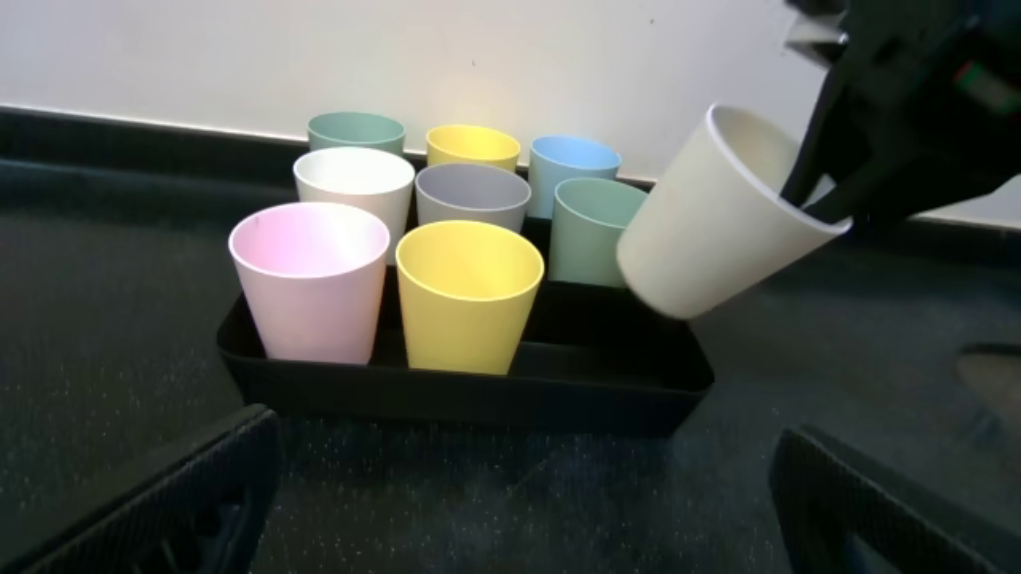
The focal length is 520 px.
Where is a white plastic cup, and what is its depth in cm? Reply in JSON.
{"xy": [353, 176], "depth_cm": 37.1}
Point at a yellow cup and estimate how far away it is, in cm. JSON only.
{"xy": [469, 263], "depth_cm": 30.7}
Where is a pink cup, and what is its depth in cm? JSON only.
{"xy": [307, 246], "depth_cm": 29.0}
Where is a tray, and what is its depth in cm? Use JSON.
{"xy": [586, 369], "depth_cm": 34.1}
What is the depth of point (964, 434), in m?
0.332
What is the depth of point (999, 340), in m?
0.443
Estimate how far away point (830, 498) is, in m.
0.072
